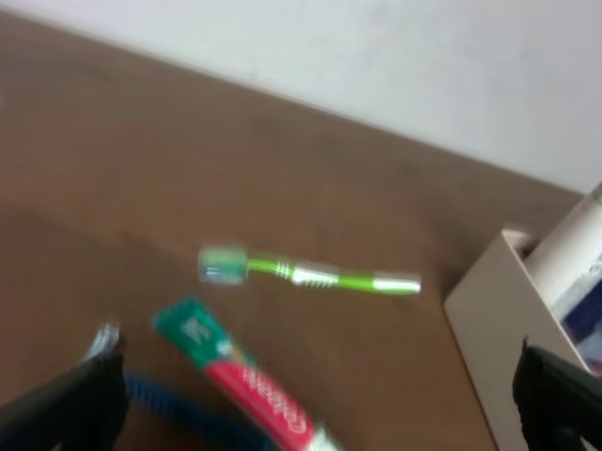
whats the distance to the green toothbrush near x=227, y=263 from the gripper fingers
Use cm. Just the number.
23.3
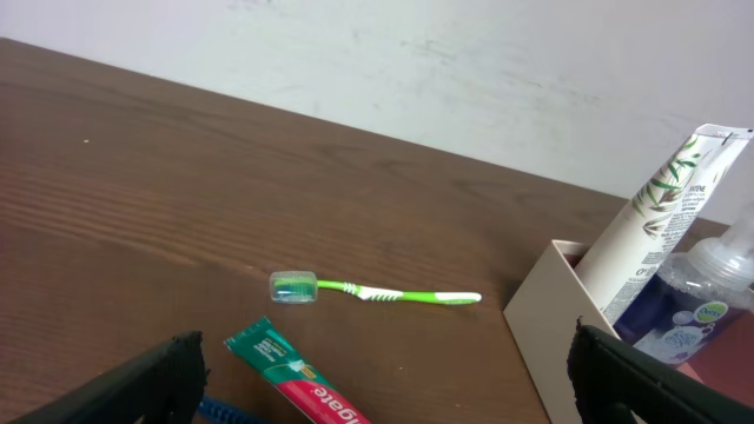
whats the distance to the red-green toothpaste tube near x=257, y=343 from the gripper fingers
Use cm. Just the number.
19.0
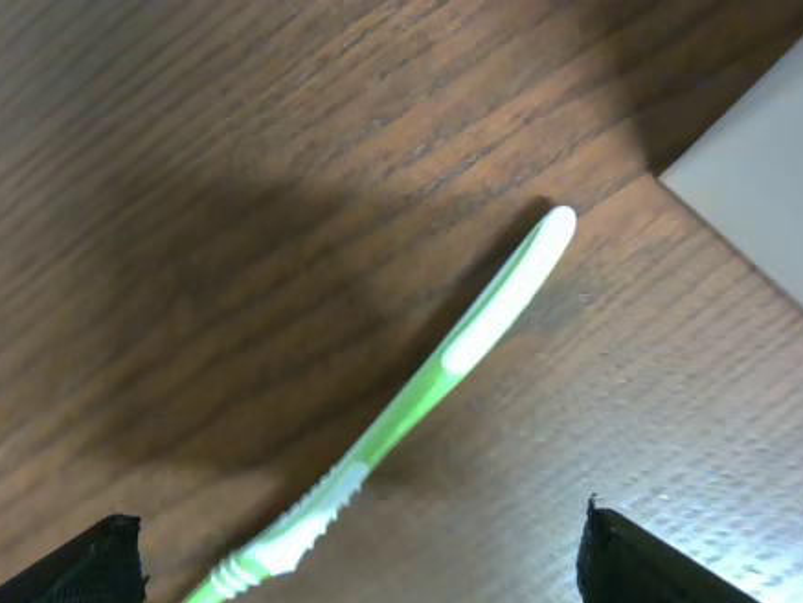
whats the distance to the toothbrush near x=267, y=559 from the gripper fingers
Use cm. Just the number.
6.8
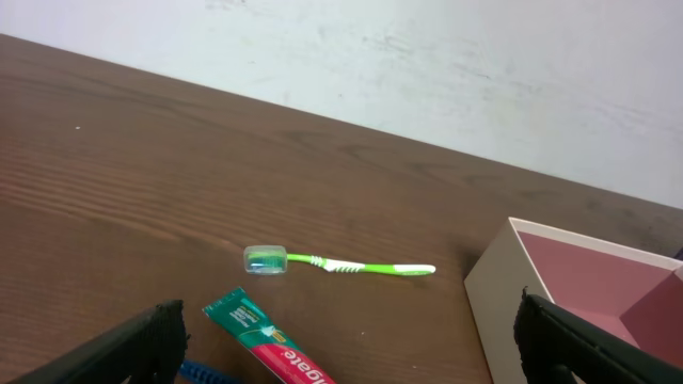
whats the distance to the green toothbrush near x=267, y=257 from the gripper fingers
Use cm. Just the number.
22.3
